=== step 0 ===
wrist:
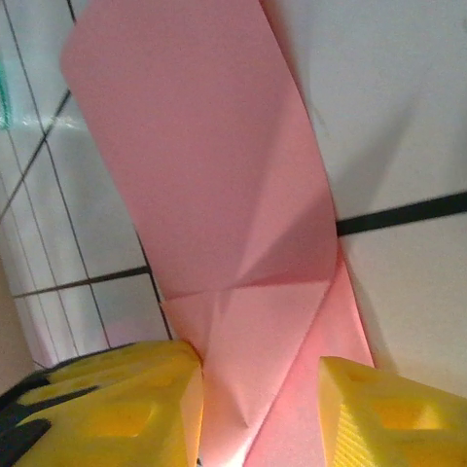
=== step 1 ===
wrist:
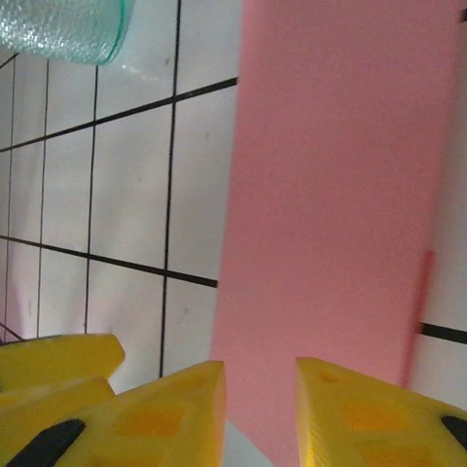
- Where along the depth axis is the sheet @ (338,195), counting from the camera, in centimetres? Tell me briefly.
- Estimated at 14.8 centimetres.
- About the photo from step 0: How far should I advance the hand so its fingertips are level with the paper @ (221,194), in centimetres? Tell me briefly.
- 4.8 centimetres or so.
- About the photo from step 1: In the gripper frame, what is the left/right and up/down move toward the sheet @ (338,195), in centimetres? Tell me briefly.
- About 3.2 centimetres right and 2.1 centimetres up.
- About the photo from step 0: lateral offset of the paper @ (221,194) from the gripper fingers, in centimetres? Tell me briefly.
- Roughly 1.1 centimetres left.
